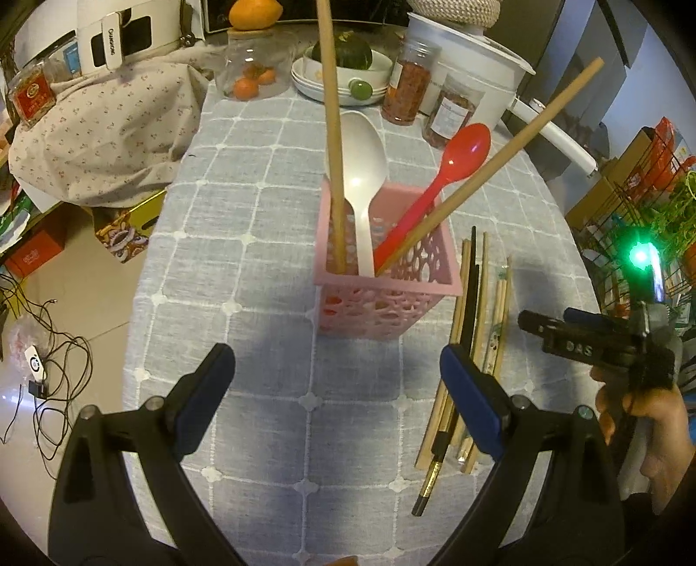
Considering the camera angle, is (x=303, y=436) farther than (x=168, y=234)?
No

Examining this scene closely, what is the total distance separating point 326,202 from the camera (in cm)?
14.4

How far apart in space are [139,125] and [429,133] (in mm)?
519

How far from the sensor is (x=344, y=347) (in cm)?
20.7

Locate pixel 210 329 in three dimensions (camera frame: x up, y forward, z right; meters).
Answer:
(-0.045, 0.198, -0.102)

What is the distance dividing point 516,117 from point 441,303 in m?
0.57

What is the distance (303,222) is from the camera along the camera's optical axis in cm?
25.7

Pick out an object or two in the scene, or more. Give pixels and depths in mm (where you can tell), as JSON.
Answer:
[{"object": "red spoon", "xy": [464, 153], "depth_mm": 143}, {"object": "wooden chopstick", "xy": [331, 131], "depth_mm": 121}, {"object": "pink basket", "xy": [387, 279]}, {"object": "white spoon", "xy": [361, 174], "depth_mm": 146}, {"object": "tabletop", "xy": [244, 270], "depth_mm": 226}]

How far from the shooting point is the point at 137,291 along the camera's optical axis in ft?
0.67

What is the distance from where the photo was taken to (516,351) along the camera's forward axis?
0.717 feet

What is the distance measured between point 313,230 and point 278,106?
9.74 inches

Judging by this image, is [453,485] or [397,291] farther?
[453,485]

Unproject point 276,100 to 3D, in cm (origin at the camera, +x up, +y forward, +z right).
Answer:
(28.2, 36.1, -9.7)

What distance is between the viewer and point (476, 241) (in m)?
0.28

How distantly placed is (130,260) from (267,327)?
0.57 m

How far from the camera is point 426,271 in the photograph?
0.547 ft

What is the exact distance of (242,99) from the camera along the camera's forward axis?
1.155 feet

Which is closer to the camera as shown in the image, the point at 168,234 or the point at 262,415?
the point at 262,415
